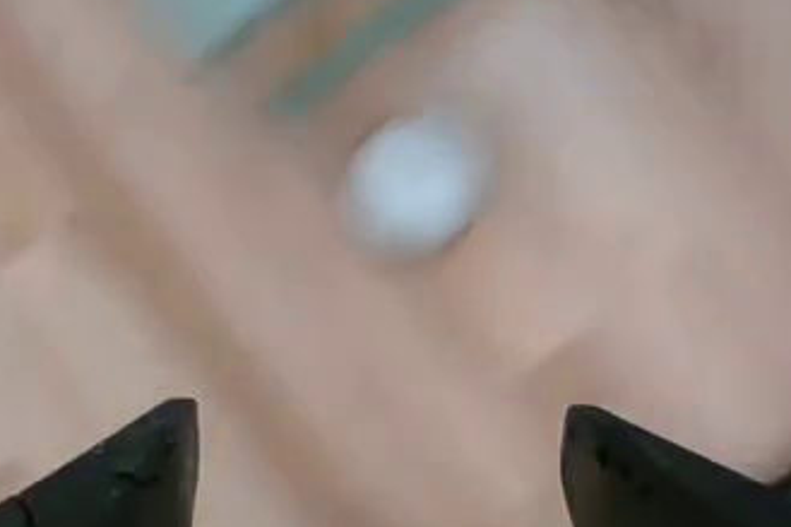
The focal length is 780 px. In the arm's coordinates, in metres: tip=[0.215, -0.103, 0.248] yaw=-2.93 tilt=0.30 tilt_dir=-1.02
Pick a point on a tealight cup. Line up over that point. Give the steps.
Tealight cup: at (409, 184)
Going straight down, the gripper lands at: (388, 301)
Error right in the picture ≈ 0.008 m
Error up in the picture ≈ 0.052 m
Picture right, in the arm's axes = (cos(yaw), sin(yaw)) = (cos(-2.93), sin(-2.93)) = (-0.978, -0.210)
Picture up, in the arm's axes = (-sin(yaw), cos(yaw)) = (0.210, -0.978)
Move = error right * picture right + error up * picture up = 0.008 * (-0.978, -0.210) + 0.052 * (0.210, -0.978) = (0.003, -0.053) m
Goal = tip + move = (0.215, -0.103) + (0.003, -0.053) = (0.218, -0.156) m
Length of the move = sqrt(0.003^2 + (-0.053)^2) = 0.053 m
Lined up before moving (within 0.02 m)? 0.053 >= 0.02, so no
